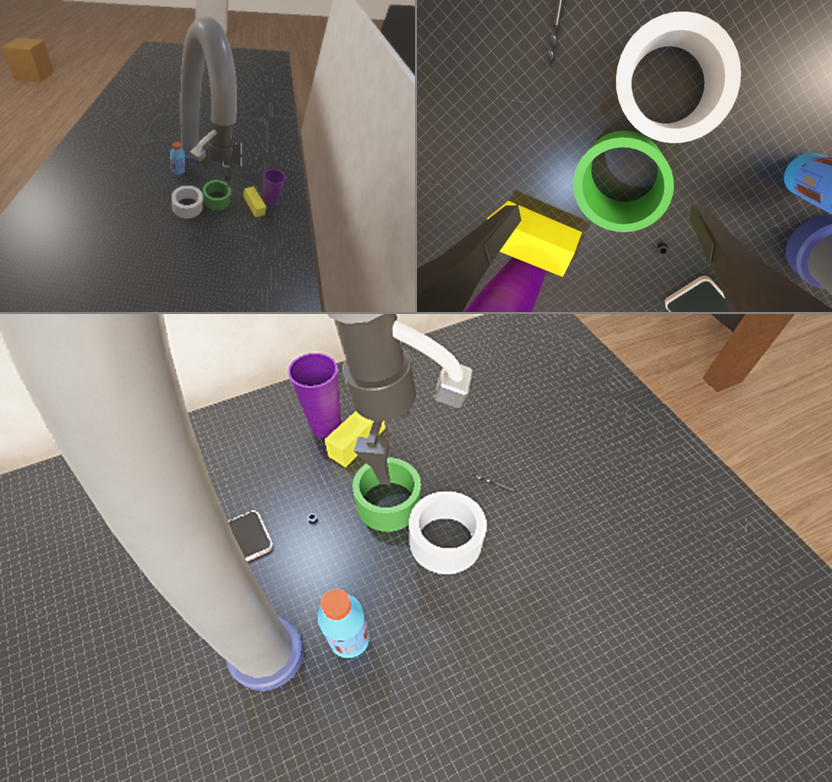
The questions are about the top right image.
Lining my fingers up with the roll of tape at column 618, row 210 takes a sideways move of 0.005 m to the right.
The vertical component of the drill bit's offset from the gripper axis, in the wrist image, is 0.115 m up.
In the wrist camera view, aligning the jaws with the block takes a move of 0.076 m to the left and 0.088 m down.
Getting the fingertips onto the cup requires moving 0.102 m to the left, 0.124 m down and 0.047 m forward.
The horizontal and vertical correction to target the nut is 0.060 m to the right and 0.129 m down.
The drill bit lies to the gripper's left.
